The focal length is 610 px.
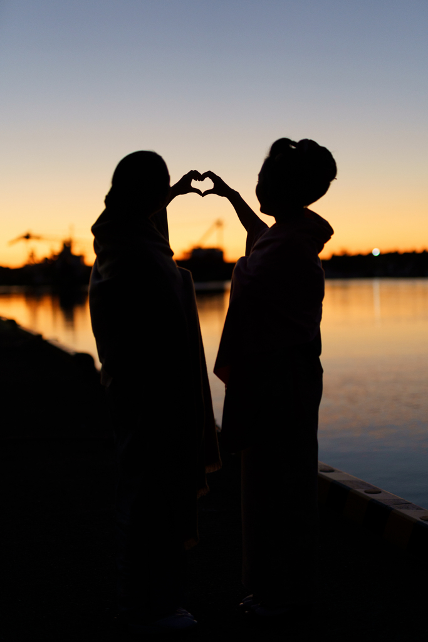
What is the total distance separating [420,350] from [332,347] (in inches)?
83.9

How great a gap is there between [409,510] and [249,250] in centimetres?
163

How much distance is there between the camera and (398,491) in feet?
15.1

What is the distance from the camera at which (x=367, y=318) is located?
2494 centimetres

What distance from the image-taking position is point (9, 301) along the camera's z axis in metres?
65.9

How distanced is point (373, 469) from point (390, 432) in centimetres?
156

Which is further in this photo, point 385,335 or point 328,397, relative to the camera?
point 385,335

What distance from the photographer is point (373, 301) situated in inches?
1590

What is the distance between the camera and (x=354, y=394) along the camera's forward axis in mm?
9070

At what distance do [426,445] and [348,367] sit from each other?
233 inches

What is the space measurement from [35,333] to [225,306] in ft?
71.5

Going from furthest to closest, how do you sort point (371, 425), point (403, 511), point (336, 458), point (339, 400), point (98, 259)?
point (339, 400) > point (371, 425) > point (336, 458) > point (403, 511) > point (98, 259)

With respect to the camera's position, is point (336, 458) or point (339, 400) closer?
point (336, 458)

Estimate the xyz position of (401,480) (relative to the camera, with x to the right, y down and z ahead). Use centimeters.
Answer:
(150, 128, 489)

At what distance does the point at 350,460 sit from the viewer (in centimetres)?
559

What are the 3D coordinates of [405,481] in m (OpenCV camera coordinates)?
(1.52, 1.28, 4.86)

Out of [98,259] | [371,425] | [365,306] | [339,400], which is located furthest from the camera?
[365,306]

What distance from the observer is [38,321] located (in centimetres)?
2927

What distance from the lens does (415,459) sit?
18.0 ft

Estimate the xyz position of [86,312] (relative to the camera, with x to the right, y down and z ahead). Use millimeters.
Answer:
(-7906, -526, 38000)

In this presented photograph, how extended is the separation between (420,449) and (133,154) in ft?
15.6

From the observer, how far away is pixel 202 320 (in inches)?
1006

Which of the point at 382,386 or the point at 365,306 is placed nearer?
the point at 382,386
